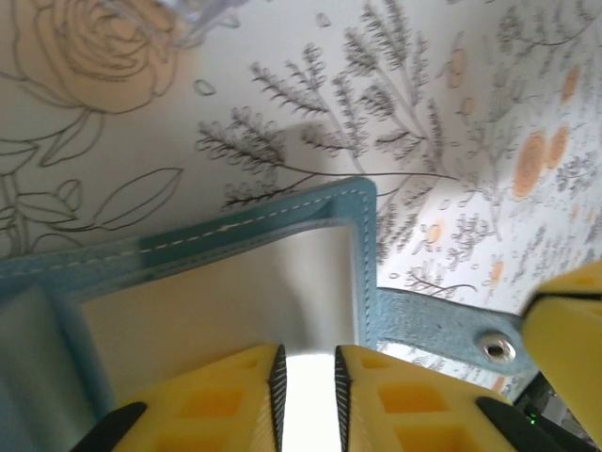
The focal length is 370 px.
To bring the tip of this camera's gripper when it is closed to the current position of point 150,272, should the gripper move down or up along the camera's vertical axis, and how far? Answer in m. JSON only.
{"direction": "up", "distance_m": 0.025}

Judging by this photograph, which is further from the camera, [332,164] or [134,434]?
[332,164]

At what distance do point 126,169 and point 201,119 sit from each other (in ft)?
0.064

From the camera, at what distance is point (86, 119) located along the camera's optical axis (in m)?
0.067

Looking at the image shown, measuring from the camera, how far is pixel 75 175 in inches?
2.70

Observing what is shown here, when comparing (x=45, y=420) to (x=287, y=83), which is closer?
(x=45, y=420)

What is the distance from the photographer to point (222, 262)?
0.081 meters

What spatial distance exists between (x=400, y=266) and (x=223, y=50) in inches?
4.23

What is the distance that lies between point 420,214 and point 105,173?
11.7 centimetres

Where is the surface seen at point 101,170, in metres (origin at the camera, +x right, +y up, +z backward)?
(-0.040, 0.011, -0.071)

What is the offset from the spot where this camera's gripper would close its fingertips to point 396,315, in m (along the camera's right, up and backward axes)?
(0.030, 0.004, -0.031)

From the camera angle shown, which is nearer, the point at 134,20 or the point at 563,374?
the point at 134,20

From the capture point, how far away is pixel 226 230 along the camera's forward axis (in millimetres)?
82

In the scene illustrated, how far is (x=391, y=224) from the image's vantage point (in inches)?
5.48

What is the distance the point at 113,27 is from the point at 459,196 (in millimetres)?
149

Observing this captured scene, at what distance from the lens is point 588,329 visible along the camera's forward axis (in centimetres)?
8.4

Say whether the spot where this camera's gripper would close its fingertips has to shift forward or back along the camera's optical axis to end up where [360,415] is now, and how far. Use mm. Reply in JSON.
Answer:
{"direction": "back", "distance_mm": 35}

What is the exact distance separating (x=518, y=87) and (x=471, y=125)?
4.3 cm

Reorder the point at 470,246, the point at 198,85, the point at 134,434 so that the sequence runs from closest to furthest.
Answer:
the point at 134,434 < the point at 198,85 < the point at 470,246

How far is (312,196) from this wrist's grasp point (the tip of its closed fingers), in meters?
0.043

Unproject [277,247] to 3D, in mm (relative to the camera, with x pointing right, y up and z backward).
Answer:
(-6, -5, -88)

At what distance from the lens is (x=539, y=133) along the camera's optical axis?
0.206 m

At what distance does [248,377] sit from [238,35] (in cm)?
7.2

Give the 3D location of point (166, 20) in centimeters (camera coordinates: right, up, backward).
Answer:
(-2.7, 4.0, -7.0)

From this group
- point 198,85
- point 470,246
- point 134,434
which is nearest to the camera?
point 134,434

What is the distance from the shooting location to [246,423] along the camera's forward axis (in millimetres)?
56

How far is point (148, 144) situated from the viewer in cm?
7.5
